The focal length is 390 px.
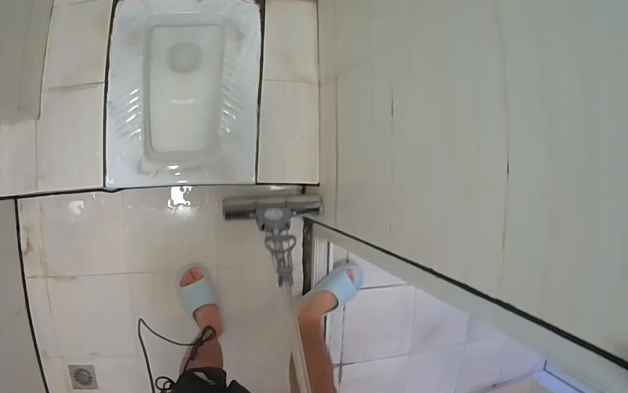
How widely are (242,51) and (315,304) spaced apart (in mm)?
749

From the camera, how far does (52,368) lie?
0.980 m

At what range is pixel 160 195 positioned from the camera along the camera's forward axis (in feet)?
3.627

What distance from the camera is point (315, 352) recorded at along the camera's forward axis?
0.879 metres

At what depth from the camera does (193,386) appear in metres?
0.616

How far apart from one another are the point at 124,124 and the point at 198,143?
21.1 cm

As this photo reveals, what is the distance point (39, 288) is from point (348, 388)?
115.6 centimetres

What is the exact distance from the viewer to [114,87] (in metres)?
0.899

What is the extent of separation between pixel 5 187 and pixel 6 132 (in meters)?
0.152

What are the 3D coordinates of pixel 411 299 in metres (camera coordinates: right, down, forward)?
(0.374, 0.383, 1.401)

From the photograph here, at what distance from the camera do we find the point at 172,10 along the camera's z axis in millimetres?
938

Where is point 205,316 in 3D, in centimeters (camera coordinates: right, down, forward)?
(-33.4, 36.3, 111.3)

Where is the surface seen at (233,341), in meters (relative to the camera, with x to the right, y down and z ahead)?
(-0.297, 0.532, 1.338)

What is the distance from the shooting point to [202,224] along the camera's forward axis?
3.744ft

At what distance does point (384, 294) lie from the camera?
1.368 metres

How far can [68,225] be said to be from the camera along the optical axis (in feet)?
3.302
